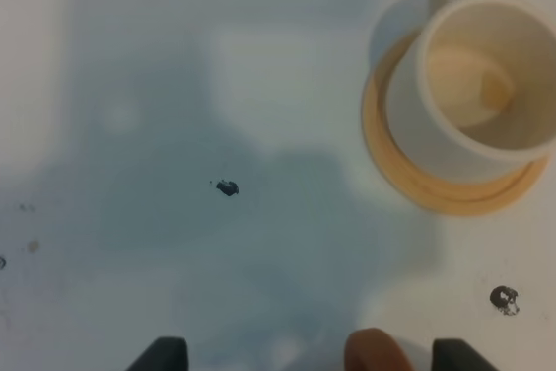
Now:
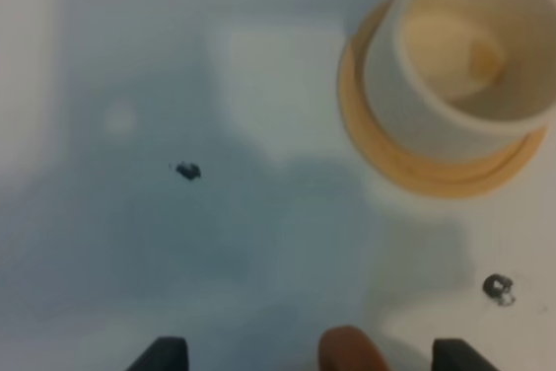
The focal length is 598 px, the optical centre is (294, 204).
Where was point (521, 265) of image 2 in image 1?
[525, 279]
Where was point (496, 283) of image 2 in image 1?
[502, 294]
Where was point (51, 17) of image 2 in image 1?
[106, 44]
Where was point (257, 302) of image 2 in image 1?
[285, 306]
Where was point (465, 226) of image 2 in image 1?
[475, 242]
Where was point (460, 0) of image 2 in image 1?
[474, 38]
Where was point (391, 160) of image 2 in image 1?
[409, 180]
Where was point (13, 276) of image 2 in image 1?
[68, 277]
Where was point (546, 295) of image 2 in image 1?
[547, 306]
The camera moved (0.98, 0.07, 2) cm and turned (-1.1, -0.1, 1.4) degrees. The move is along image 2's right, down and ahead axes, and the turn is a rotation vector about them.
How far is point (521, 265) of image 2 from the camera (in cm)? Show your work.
Same point in image 1: (525, 279)
Lens distortion: small
Without the rotation = (525, 279) rotated by (1.1, 0.1, -1.4) degrees = (527, 262)
Disparity in x = 527 - 521 = 6 px, too small to triangulate
Depth by eye ≈ 20.3 cm
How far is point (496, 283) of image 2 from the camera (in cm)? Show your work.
Same point in image 1: (502, 294)
Lens distortion: small
Without the rotation = (502, 294) rotated by (1.1, 0.1, -1.4) degrees = (505, 277)
Disparity in x = 505 - 496 = 9 px, too small to triangulate
Depth by eye ≈ 20.1 cm
